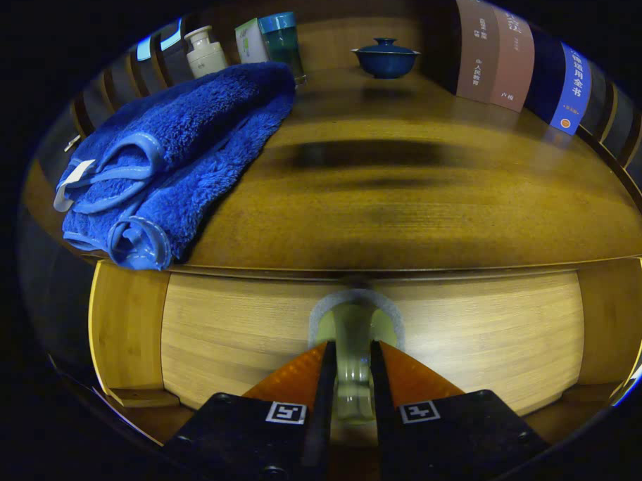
Q1. Which would the camera see as farther away: the spot at pixel (487, 227) or the spot at pixel (256, 105)?
A1. spot at pixel (256, 105)

Q2. Which would the camera see as farther away: the spot at pixel (502, 269) or the spot at pixel (211, 153)?
A2. spot at pixel (211, 153)

Q3. Which would the camera see as farther away: the spot at pixel (160, 242) or the spot at pixel (350, 132)?
A3. spot at pixel (350, 132)

Q4. What depth would a depth sensor at the camera report for the spot at pixel (267, 271)? (Unit: cm) Number only.
A4. 8.7

Q5. How far is the spot at pixel (267, 271) from the spot at pixel (487, 227)? (Unit: cm) Number only.
A5. 9.1

